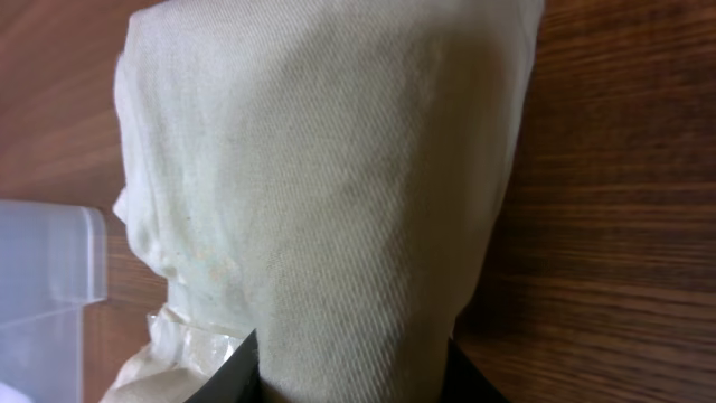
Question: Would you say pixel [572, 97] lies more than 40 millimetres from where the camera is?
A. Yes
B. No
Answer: A

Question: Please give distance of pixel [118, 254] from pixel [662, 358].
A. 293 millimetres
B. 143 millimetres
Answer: A

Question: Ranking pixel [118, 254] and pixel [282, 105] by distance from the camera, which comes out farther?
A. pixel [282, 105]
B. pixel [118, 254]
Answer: B

